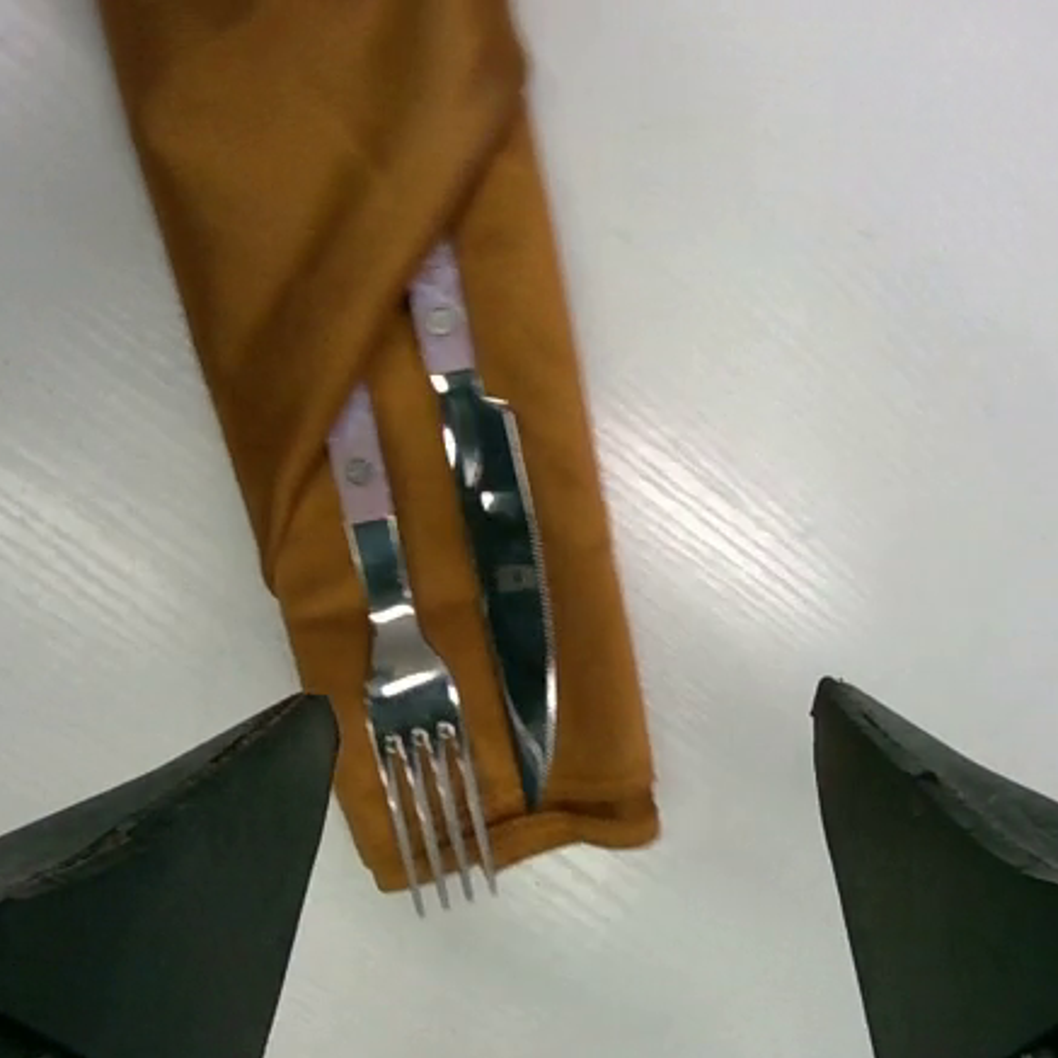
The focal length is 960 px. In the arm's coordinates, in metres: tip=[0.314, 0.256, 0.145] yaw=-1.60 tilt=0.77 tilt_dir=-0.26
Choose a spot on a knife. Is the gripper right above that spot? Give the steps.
Knife: pixel (504, 579)
Going straight down, the gripper lands at: (501, 610)
Gap right in the image ≈ 0.001 m
Gap up in the image ≈ 0.008 m
Image right, in the arm's axes = (cos(yaw), sin(yaw)) = (cos(-1.60), sin(-1.60)) = (-0.029, -1.000)
Image up, in the arm's axes = (-sin(yaw), cos(yaw)) = (1.000, -0.029)
Move = gap right × image right + gap up × image up = 0.001 × (-0.029, -1.000) + 0.008 × (1.000, -0.029) = (0.008, -0.001) m
New position = tip + move = (0.314, 0.256) + (0.008, -0.001) = (0.322, 0.255) m
Distance to move = √(0.008² + (-0.001)²) = 0.008 m
Lined up (within 0.02 m)? 0.008 < 0.02, so yes
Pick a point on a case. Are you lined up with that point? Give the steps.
Case: pixel (311, 192)
Going straight down, the gripper lands at: (501, 610)
Gap right in the image ≈ -0.041 m
Gap up in the image ≈ 0.100 m
Image right, in the arm's axes = (cos(yaw), sin(yaw)) = (cos(-1.60), sin(-1.60)) = (-0.029, -1.000)
Image up, in the arm's axes = (-sin(yaw), cos(yaw)) = (1.000, -0.029)
Move = gap right × image right + gap up × image up = -0.041 × (-0.029, -1.000) + 0.100 × (1.000, -0.029) = (0.101, 0.038) m
New position = tip + move = (0.314, 0.256) + (0.101, 0.038) = (0.415, 0.294) m
Distance to move = √(0.101² + 0.038²) = 0.108 m
Lined up (within 0.02 m)? 0.108 ≥ 0.02, so no
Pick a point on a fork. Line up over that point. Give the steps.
Fork: pixel (407, 725)
Going straight down, the gripper lands at: (501, 610)
Gap right in the image ≈ -0.024 m
Gap up in the image ≈ -0.030 m
Image right, in the arm's axes = (cos(yaw), sin(yaw)) = (cos(-1.60), sin(-1.60)) = (-0.029, -1.000)
Image up, in the arm's axes = (-sin(yaw), cos(yaw)) = (1.000, -0.029)
Move = gap right × image right + gap up × image up = -0.024 × (-0.029, -1.000) + (-0.030) × (1.000, -0.029) = (-0.029, 0.025) m
New position = tip + move = (0.314, 0.256) + (-0.029, 0.025) = (0.285, 0.281) m
Distance to move = √((-0.029)² + 0.025²) = 0.038 m
Lined up before moving (within 0.02 m)? 0.038 ≥ 0.02, so no
